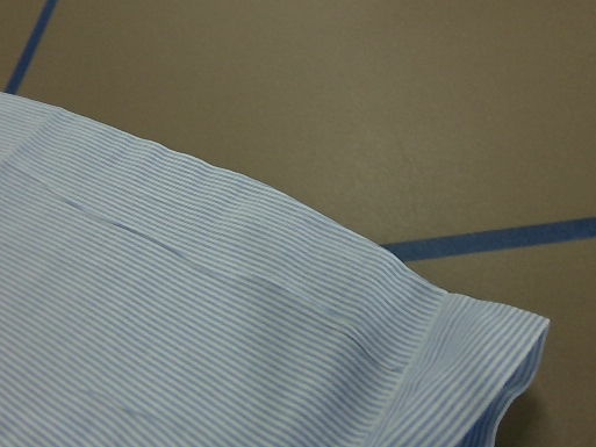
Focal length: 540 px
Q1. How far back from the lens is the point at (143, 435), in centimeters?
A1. 20.9 centimeters

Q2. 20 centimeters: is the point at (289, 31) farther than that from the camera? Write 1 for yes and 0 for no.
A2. 1

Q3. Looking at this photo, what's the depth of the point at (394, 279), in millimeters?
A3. 224 millimeters

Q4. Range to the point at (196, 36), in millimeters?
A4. 355 millimeters

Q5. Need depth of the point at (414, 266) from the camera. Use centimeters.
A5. 22.9 centimeters

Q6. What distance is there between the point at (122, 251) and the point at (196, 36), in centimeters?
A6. 16.6 centimeters

